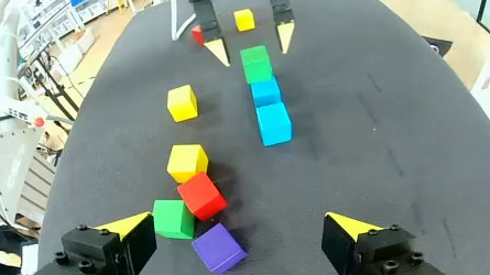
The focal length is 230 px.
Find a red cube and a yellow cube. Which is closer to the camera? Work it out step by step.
Red cube: pixel (199, 196), depth ≈ 19.3 cm
Yellow cube: pixel (186, 163), depth ≈ 21.5 cm
Compare the depths: 19.3 < 21.5
Closer: red cube
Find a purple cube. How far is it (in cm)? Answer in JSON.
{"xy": [217, 249], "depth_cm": 16.3}
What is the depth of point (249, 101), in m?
0.29
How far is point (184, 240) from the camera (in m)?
0.20
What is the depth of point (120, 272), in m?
0.07
